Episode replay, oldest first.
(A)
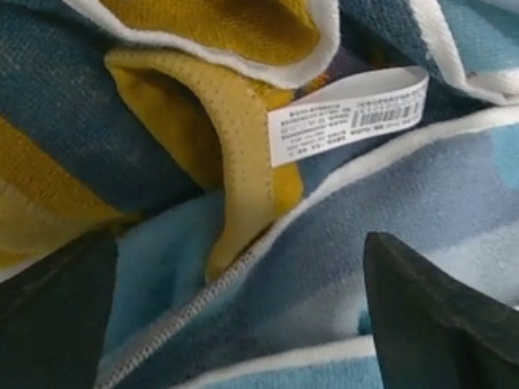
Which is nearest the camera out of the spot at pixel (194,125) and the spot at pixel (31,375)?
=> spot at pixel (31,375)
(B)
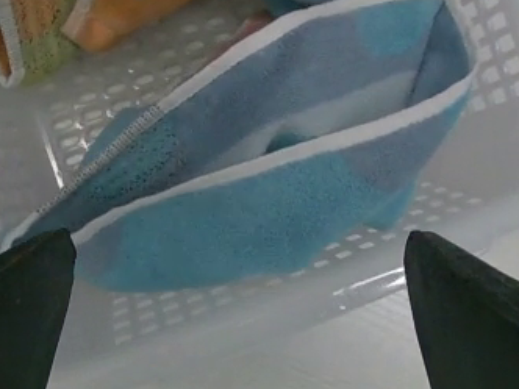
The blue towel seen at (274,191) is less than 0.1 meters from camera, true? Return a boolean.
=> false
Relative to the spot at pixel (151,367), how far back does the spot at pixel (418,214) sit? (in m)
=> 0.039
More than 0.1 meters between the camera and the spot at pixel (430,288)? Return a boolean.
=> true
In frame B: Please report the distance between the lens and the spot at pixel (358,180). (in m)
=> 0.228
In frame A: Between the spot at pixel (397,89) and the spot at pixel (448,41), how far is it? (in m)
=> 0.017
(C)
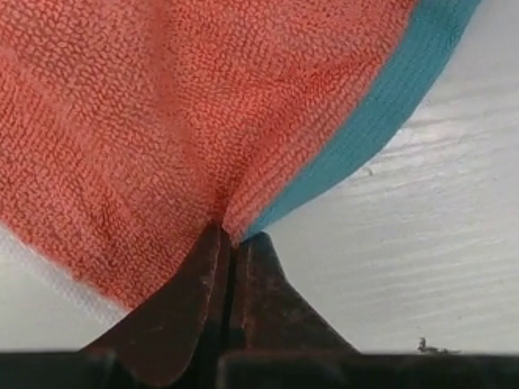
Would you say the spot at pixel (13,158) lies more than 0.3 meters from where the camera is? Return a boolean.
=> false
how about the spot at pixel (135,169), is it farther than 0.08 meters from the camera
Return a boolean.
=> true
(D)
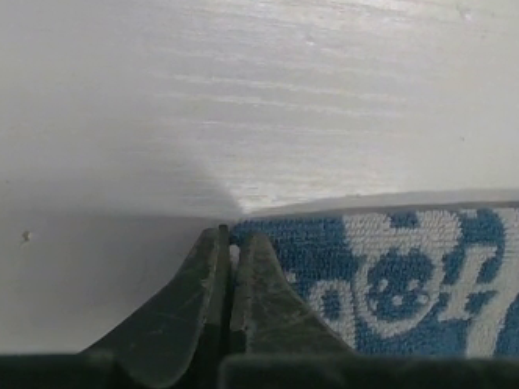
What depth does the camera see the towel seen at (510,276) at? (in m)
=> 0.178
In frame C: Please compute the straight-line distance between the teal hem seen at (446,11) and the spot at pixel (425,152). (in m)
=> 0.034
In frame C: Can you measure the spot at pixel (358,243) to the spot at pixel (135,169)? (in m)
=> 0.058
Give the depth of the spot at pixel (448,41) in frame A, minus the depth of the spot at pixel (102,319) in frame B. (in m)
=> -0.095
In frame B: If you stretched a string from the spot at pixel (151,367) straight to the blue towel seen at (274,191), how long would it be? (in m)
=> 0.077
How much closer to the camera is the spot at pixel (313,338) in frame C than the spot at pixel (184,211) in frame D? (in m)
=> 0.062
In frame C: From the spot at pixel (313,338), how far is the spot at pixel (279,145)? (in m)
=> 0.065
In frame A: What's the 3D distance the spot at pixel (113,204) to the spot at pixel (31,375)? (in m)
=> 0.068
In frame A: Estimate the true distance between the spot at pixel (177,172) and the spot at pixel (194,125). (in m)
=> 0.016
